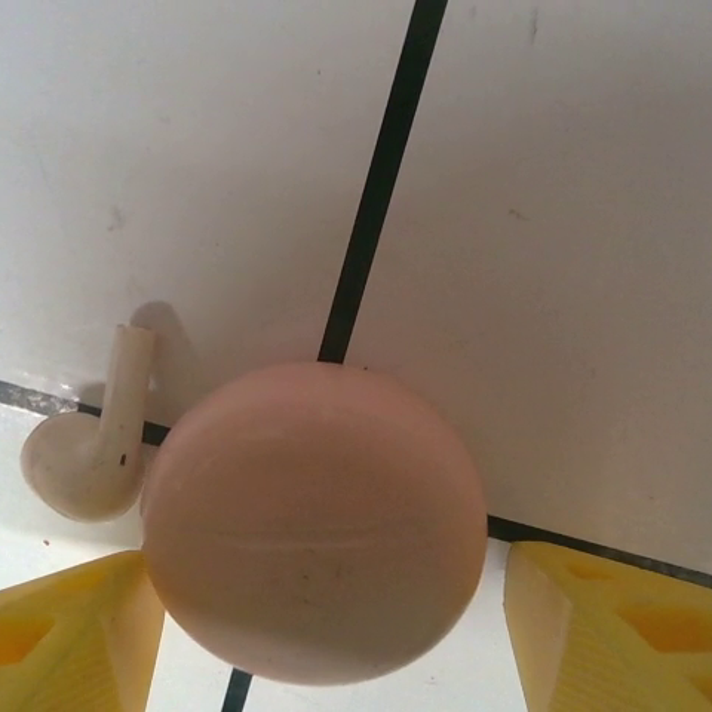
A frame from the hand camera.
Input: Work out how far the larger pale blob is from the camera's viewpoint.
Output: 7.2 cm
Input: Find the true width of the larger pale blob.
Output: 4.5 cm
